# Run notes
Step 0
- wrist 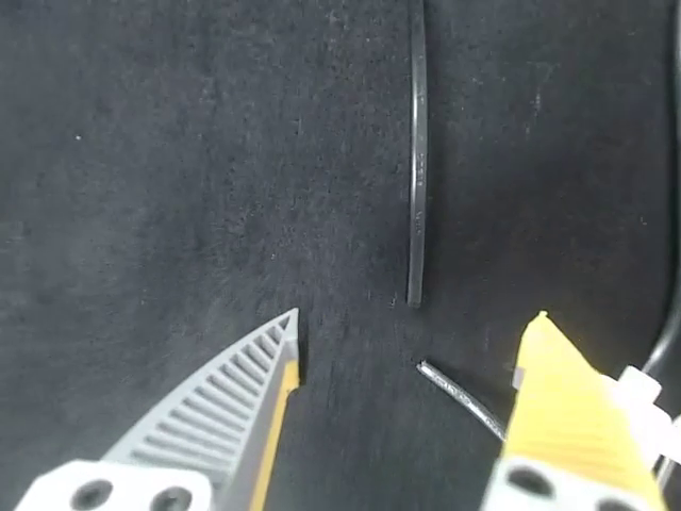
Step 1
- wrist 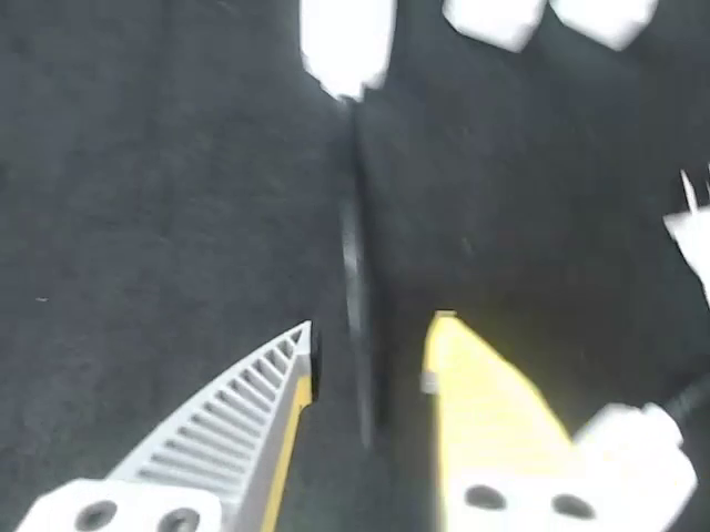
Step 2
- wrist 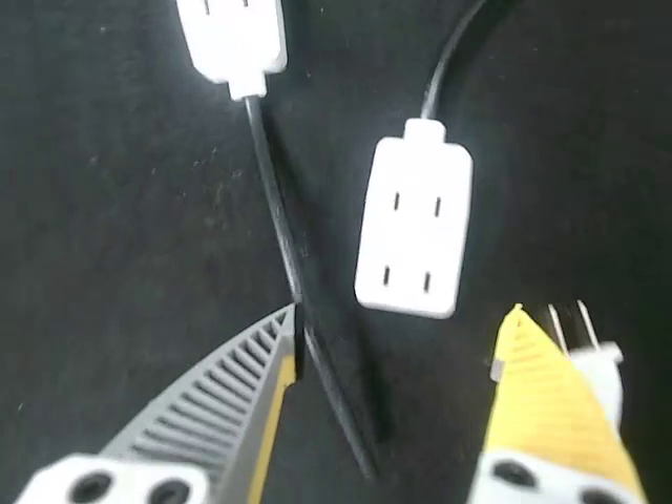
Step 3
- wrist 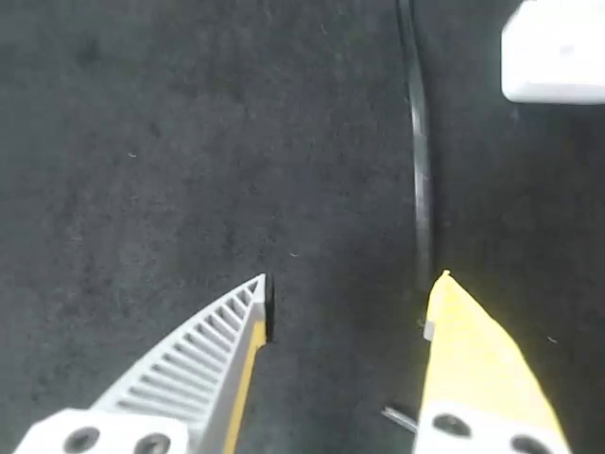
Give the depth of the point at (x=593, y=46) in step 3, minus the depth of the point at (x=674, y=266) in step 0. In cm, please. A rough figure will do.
-2 centimetres
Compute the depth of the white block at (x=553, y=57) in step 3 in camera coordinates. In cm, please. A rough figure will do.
about 15 centimetres
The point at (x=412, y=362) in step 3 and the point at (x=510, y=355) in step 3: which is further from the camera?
the point at (x=412, y=362) in step 3
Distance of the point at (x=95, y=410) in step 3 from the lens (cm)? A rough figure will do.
about 8 centimetres
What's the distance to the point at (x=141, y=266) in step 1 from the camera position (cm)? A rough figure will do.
about 18 centimetres
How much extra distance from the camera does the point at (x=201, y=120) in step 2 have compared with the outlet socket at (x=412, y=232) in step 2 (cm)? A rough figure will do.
about 2 centimetres
